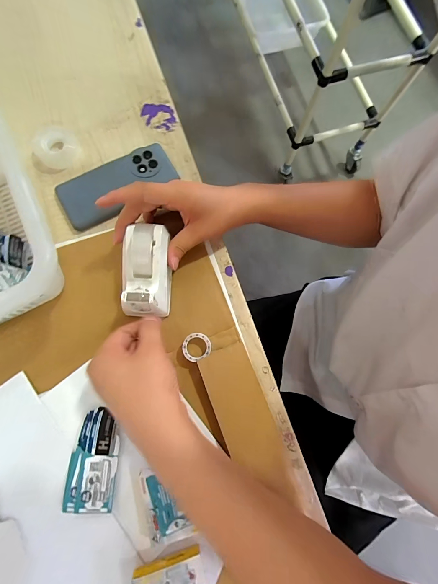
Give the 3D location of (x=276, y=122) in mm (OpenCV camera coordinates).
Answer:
(278, -821, 1295)

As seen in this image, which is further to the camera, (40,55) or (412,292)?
(40,55)

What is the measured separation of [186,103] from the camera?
4.086 feet

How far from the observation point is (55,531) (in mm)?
288

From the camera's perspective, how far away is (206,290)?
1.186 ft

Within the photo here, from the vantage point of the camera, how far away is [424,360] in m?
0.260

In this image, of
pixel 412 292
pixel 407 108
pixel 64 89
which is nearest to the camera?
pixel 412 292

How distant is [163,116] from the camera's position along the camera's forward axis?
42.0cm

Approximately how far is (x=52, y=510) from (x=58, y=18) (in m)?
0.735

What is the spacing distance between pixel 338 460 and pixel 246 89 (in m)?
1.522

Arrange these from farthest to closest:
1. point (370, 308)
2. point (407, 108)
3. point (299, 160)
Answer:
point (407, 108) > point (299, 160) > point (370, 308)

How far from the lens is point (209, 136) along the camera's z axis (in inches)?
47.50

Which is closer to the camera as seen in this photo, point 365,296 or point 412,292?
point 412,292

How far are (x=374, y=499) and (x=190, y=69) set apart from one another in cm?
185.8

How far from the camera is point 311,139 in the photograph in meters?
1.005

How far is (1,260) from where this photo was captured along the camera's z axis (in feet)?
1.058

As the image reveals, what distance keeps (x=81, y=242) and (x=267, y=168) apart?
1.109m

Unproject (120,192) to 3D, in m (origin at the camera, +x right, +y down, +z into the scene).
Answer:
(-0.104, -0.105, 0.282)

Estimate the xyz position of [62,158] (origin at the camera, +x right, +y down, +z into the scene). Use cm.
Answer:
(-22.9, -19.5, 39.0)

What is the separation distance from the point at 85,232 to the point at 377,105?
1233 mm

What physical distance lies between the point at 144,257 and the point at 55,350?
165 mm

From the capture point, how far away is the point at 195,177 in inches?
15.85

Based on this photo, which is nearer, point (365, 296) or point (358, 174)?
point (365, 296)
